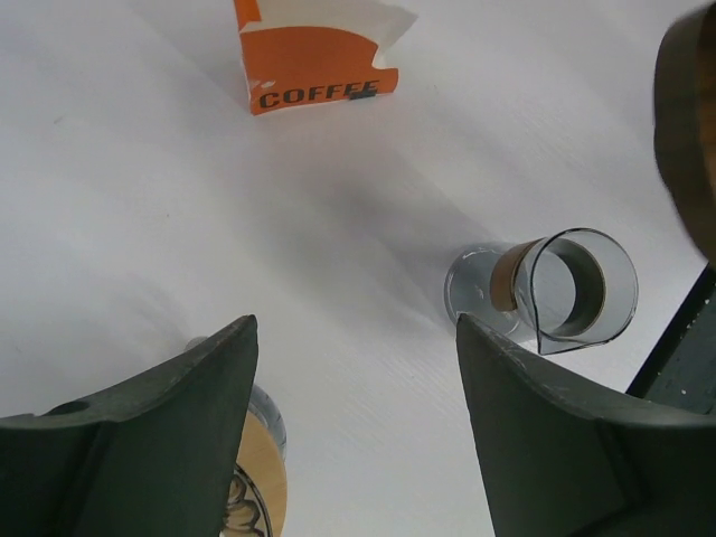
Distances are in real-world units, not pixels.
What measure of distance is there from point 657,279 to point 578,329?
0.214 m

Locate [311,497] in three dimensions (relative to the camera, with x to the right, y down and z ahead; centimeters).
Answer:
(-4.0, 18.1, 34.8)

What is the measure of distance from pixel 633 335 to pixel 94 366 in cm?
46.5

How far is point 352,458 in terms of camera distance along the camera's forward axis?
0.356 m

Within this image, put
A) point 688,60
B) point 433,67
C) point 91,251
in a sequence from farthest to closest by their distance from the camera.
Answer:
point 433,67
point 91,251
point 688,60

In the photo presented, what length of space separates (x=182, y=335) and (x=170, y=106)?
187mm

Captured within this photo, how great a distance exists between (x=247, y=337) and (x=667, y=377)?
426 mm

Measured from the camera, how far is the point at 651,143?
424 millimetres

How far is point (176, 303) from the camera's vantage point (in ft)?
1.132

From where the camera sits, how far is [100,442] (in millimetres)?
60

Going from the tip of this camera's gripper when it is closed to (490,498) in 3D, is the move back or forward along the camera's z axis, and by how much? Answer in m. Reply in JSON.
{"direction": "back", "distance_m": 0.036}

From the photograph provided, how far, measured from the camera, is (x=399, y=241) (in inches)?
14.84

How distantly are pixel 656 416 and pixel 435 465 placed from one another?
1.097ft

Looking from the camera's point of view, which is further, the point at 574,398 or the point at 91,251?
the point at 91,251

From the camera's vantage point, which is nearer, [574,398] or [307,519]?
[574,398]

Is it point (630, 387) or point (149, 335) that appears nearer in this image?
point (149, 335)

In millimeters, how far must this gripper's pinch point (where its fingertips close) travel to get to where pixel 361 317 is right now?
218

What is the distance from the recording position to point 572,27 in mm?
421

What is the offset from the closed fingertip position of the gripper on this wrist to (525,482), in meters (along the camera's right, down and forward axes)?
(0.035, 0.025, -0.061)

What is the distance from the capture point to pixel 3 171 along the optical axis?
334mm

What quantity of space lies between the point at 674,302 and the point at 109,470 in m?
0.486

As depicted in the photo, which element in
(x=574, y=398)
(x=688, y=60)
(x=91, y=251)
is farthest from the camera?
(x=91, y=251)

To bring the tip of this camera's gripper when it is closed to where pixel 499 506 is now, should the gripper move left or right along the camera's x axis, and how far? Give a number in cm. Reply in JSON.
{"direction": "right", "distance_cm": 3.5}

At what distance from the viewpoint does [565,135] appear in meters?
0.410

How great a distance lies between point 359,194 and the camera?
37.5cm

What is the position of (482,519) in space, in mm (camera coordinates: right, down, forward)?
(103, 211, 369)

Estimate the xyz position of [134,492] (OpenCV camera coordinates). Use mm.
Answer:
(-37, 36, 70)
